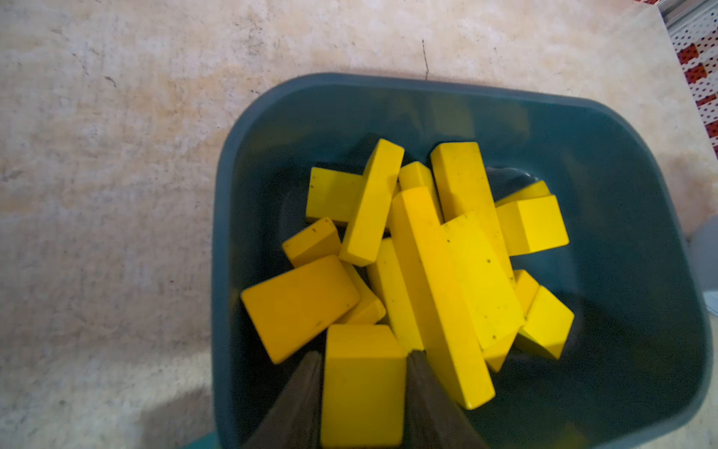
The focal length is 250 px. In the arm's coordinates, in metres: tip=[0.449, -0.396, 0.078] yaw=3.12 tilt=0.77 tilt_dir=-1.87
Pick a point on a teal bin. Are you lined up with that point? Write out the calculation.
Teal bin: pixel (641, 233)
Spot straight below the gripper: (363, 364)
Gap right in the picture ≈ 0.186 m
Gap up in the picture ≈ 0.059 m
Picture right, in the arm's axes = (cos(yaw), sin(yaw)) = (cos(3.12), sin(3.12)) = (-1.000, 0.022)
Picture up, in the arm's axes = (-sin(yaw), cos(yaw)) = (-0.022, -1.000)
Move = gap right · picture right + gap up · picture up = 0.186 · (-1.000, 0.022) + 0.059 · (-0.022, -1.000) = (-0.187, -0.055) m
Target = tip + move = (0.449, -0.396) + (-0.187, -0.055) = (0.262, -0.451) m
Distance to move = √((-0.187)² + (-0.055)²) = 0.195 m
Lined up (within 0.02 m)? 0.195 ≥ 0.02, so no
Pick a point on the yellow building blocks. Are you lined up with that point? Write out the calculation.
Yellow building blocks: pixel (447, 272)
Spot straight below the gripper: (363, 364)
Gap right in the picture ≈ 0.038 m
Gap up in the picture ≈ 0.033 m
Picture right, in the arm's axes = (cos(yaw), sin(yaw)) = (cos(3.12), sin(3.12)) = (-1.000, 0.022)
Picture up, in the arm's axes = (-sin(yaw), cos(yaw)) = (-0.022, -1.000)
Move = gap right · picture right + gap up · picture up = 0.038 · (-1.000, 0.022) + 0.033 · (-0.022, -1.000) = (-0.039, -0.032) m
Target = tip + move = (0.449, -0.396) + (-0.039, -0.032) = (0.410, -0.428) m
Distance to move = √((-0.039)² + (-0.032)²) = 0.050 m
Lined up (within 0.02 m)? 0.050 ≥ 0.02, so no
